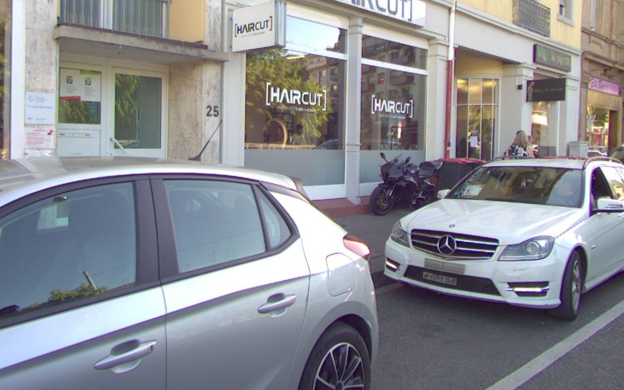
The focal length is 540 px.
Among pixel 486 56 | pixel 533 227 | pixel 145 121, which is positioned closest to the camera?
pixel 533 227

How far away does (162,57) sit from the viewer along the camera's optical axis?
7.50 metres

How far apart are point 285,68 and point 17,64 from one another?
11.0 metres

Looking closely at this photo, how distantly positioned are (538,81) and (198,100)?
11.7 metres

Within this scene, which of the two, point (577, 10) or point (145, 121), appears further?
point (577, 10)

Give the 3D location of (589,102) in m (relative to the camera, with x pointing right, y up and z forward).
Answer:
(9.36, 3.10, 19.87)

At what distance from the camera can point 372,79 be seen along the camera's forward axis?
1538 cm

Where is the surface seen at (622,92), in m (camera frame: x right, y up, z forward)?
(11.87, 3.91, 22.66)

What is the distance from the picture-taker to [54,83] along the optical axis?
5.79 metres

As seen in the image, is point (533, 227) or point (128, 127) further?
point (128, 127)

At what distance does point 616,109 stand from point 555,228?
67.8 feet

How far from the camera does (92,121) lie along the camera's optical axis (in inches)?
278

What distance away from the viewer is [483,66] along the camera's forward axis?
15910 mm

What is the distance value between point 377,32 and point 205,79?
458 cm

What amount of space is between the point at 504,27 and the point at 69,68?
11716 millimetres

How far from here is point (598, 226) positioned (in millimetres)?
5769

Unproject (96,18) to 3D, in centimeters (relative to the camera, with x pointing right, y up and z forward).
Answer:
(-298, 235, 698)

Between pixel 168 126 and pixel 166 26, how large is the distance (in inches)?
58.2

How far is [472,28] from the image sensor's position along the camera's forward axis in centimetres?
1337

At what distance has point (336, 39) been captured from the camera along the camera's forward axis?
9.92 m

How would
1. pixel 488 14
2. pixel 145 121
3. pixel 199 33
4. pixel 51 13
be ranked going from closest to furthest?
pixel 51 13 → pixel 199 33 → pixel 145 121 → pixel 488 14

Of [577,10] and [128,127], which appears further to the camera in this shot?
[577,10]

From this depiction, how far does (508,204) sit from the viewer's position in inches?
229
